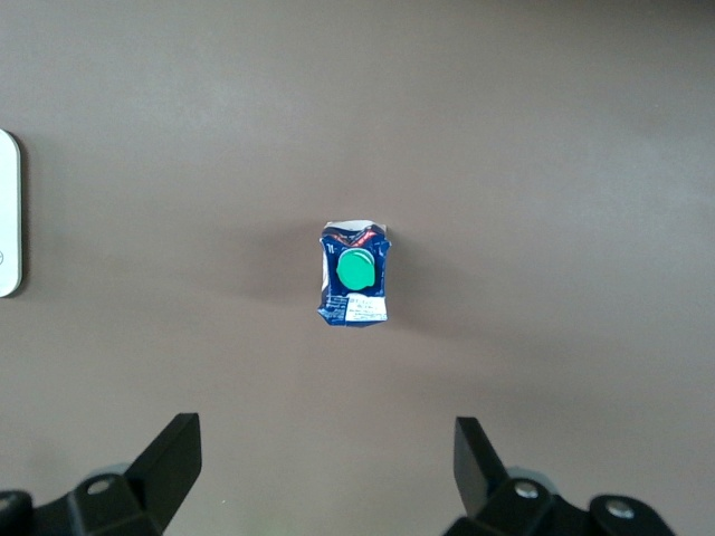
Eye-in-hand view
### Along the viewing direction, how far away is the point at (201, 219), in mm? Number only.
554

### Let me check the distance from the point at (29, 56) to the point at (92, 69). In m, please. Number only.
0.077

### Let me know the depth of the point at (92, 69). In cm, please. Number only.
52.8

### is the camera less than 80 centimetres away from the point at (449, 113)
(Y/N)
Y.

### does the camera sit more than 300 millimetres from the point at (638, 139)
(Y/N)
Y.

